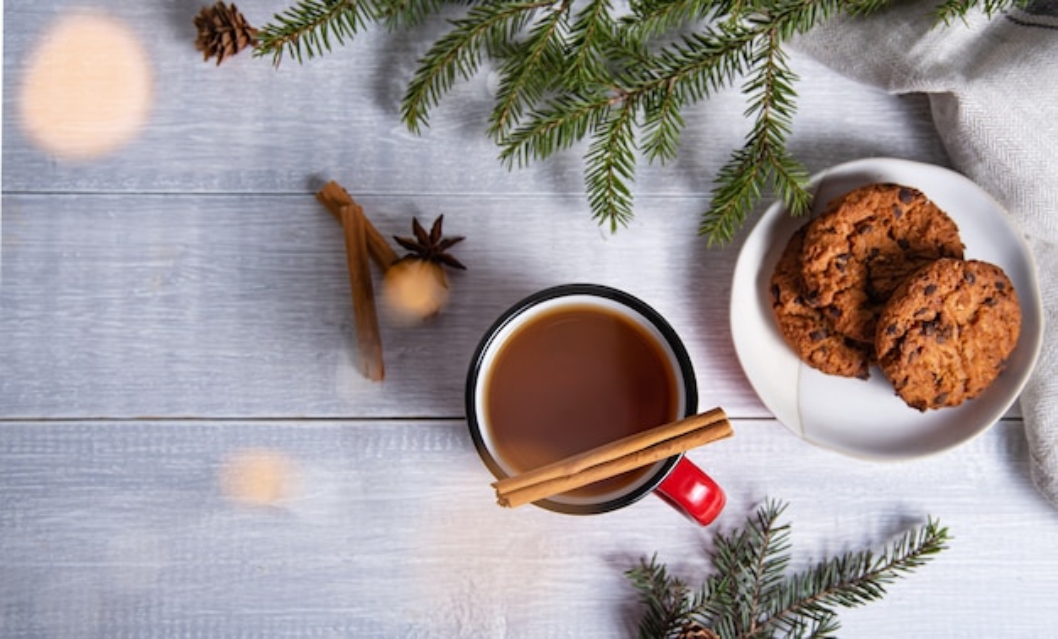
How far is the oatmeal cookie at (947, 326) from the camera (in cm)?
73.1
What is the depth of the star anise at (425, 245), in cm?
77.0
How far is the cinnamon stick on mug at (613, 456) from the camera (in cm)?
70.6
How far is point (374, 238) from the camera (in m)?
0.775
